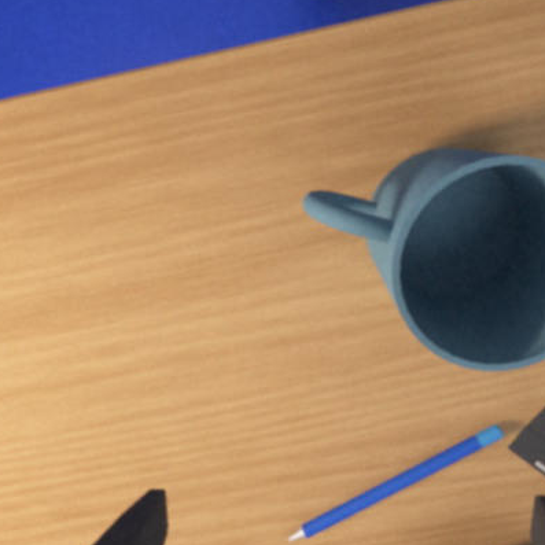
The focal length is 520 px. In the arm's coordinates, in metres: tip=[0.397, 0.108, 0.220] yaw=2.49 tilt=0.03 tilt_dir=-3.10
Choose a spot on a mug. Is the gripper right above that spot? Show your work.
Mug: at (483, 253)
Spot straight below the gripper: (328, 327)
Error right in the picture ≈ 0.085 m
Error up in the picture ≈ 0.045 m
Picture right, in the arm's axes = (cos(yaw), sin(yaw)) = (cos(2.49), sin(2.49)) = (-0.795, 0.606)
Picture up, in the arm's axes = (-sin(yaw), cos(yaw)) = (-0.606, -0.795)
Move = error right · picture right + error up · picture up = 0.085 · (-0.795, 0.606) + 0.045 · (-0.606, -0.795) = (-0.095, 0.016) m
New position = tip + move = (0.397, 0.108) + (-0.095, 0.016) = (0.302, 0.124) m
Distance to move = √((-0.095)² + 0.016²) = 0.096 m
Lined up (within 0.02 m)? 0.096 ≥ 0.02, so no
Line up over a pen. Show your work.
Pen: at (398, 482)
Spot straight below the gripper: (328, 327)
Error right in the picture ≈ 0.044 m
Error up in the picture ≈ -0.097 m
Picture right, in the arm's axes = (cos(yaw), sin(yaw)) = (cos(2.49), sin(2.49)) = (-0.795, 0.606)
Picture up, in the arm's axes = (-sin(yaw), cos(yaw)) = (-0.606, -0.795)
Move = error right · picture right + error up · picture up = 0.044 · (-0.795, 0.606) + (-0.097) · (-0.606, -0.795) = (0.024, 0.104) m
New position = tip + move = (0.397, 0.108) + (0.024, 0.104) = (0.421, 0.212) m
Distance to move = √(0.024² + 0.104²) = 0.107 m
Already lined up (within 0.02 m)? 0.107 ≥ 0.02, so no
